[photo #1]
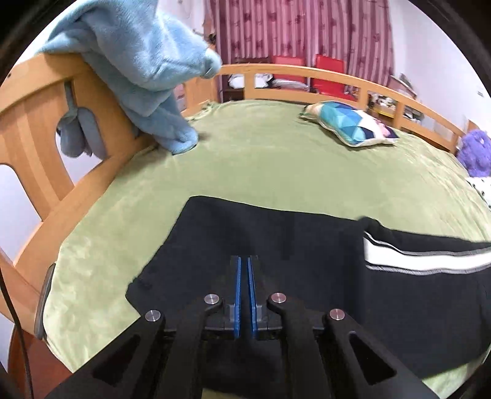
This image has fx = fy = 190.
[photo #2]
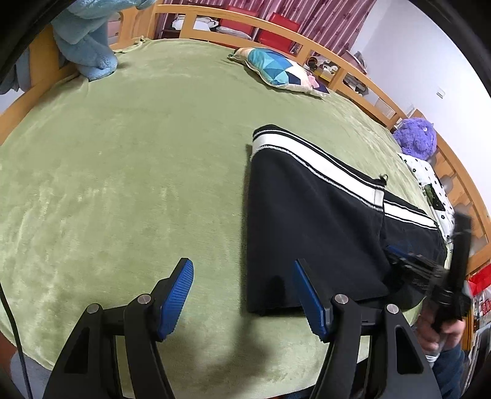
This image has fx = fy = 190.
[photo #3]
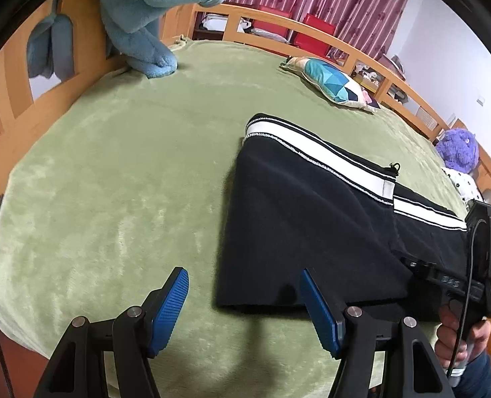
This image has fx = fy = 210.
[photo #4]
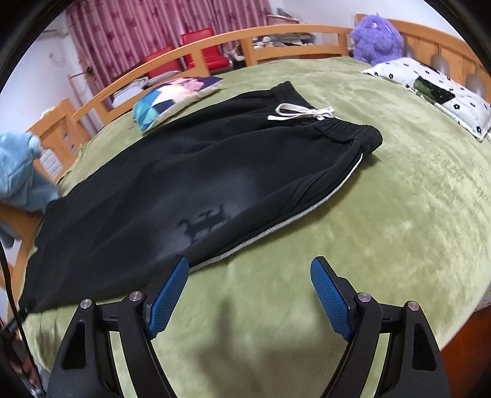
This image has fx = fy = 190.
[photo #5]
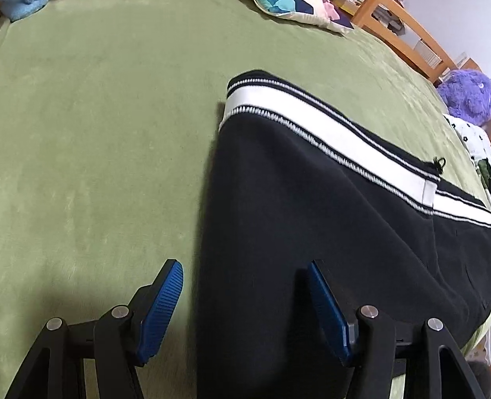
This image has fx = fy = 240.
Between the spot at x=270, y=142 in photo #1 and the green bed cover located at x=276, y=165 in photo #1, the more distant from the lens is the spot at x=270, y=142 in photo #1.
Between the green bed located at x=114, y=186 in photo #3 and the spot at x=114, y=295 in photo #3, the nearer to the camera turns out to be the spot at x=114, y=295 in photo #3.
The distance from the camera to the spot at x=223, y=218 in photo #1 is 27 centimeters.
